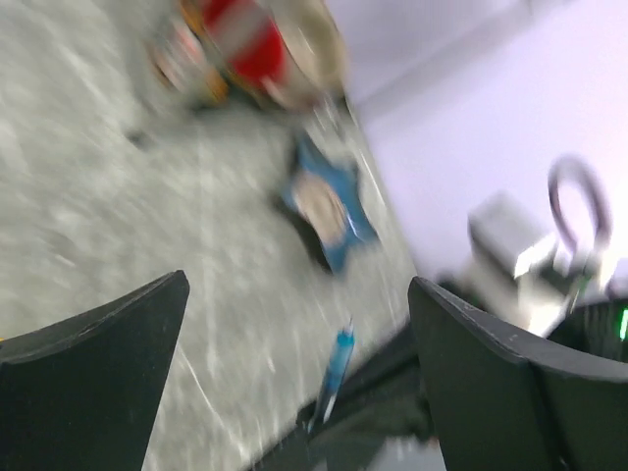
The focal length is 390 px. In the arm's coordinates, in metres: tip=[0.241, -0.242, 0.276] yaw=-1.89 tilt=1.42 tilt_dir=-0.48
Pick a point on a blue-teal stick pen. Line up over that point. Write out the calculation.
Blue-teal stick pen: pixel (345, 340)
Spot straight below the gripper: (73, 356)
Error right in the image ≈ 0.043 m
Error up in the image ≈ -0.013 m, after correcting for the viewing angle (in raw pixels, the point is above the landing spot)
Image right, in the arm's axes = (cos(yaw), sin(yaw)) = (cos(-1.89), sin(-1.89)) = (-0.314, -0.949)
Image up, in the arm's axes = (-sin(yaw), cos(yaw)) = (0.949, -0.314)
Move = error right · image right + error up · image up = 0.043 · (-0.314, -0.949) + (-0.013) · (0.949, -0.314) = (-0.026, -0.037) m
New position = tip + move = (0.241, -0.242) + (-0.026, -0.037) = (0.215, -0.279) m
Length of the move = √((-0.026)² + (-0.037)²) = 0.045 m
Already lined up (within 0.02 m)? 0.045 ≥ 0.02, so no
